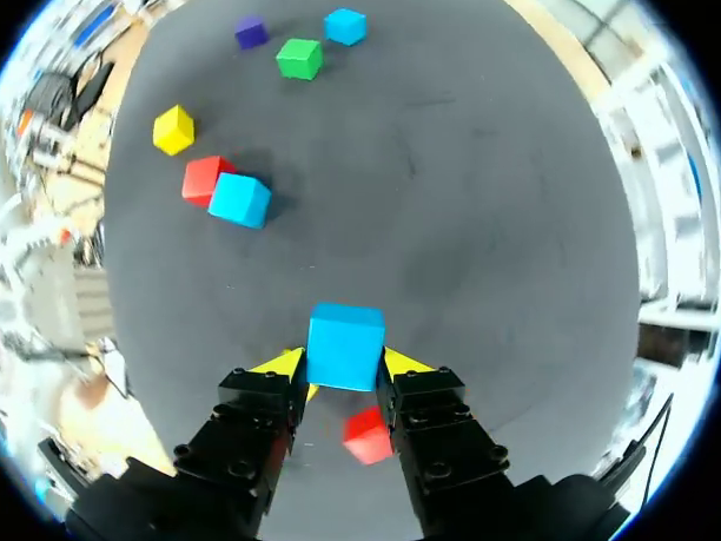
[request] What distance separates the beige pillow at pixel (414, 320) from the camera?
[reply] I don't see the beige pillow anywhere in the frame.
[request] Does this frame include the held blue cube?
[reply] Yep.
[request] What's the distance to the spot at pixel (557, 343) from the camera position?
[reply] 0.175 meters.
